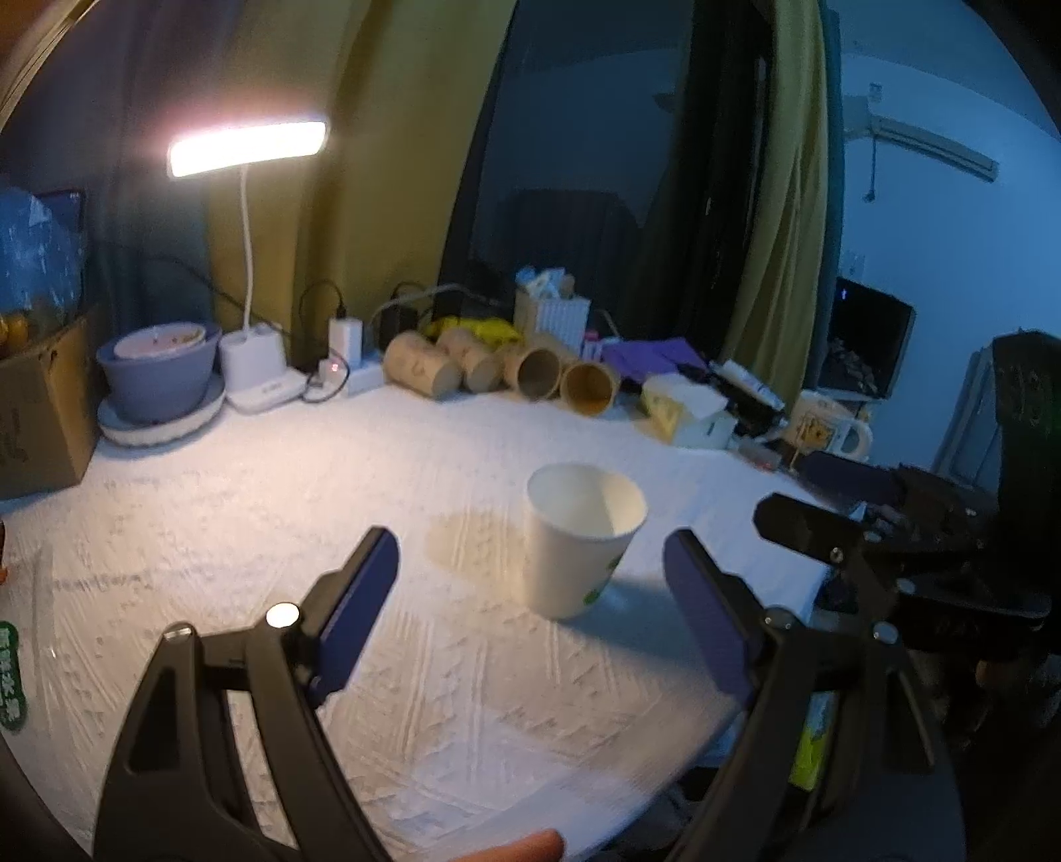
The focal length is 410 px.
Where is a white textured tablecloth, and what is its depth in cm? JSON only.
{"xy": [264, 530], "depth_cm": 24.6}
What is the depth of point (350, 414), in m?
0.428
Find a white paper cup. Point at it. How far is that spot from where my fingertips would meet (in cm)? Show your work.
Where the fingertips would meet: at (527, 535), depth: about 13.1 cm
White paper cup: at (579, 544), depth: about 19.6 cm
Forward = object depth - fingertip depth = 19.6 - 13.1 = 6.5 cm
Right of the fingertips: about 2.6 cm
Down from the fingertips: about 2.3 cm
Total distance = sqrt(forward^2 + right^2 + down^2) = sqrt(6.5^2 + 2.6^2 + 2.3^2) = 7.4 cm
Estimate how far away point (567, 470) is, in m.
0.254
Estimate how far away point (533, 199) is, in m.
0.686
